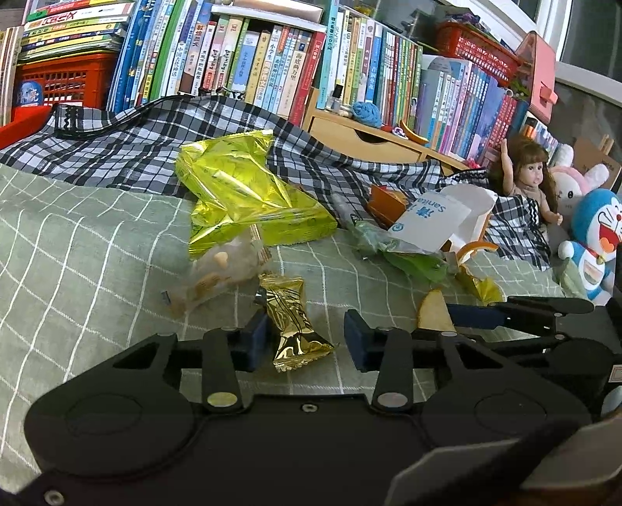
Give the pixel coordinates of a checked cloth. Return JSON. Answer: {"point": [78, 241]}
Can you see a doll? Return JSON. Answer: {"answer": true}
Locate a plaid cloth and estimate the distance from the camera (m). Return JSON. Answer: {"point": [128, 152], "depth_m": 0.315}
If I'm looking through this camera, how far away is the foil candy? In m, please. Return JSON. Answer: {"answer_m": 0.151}
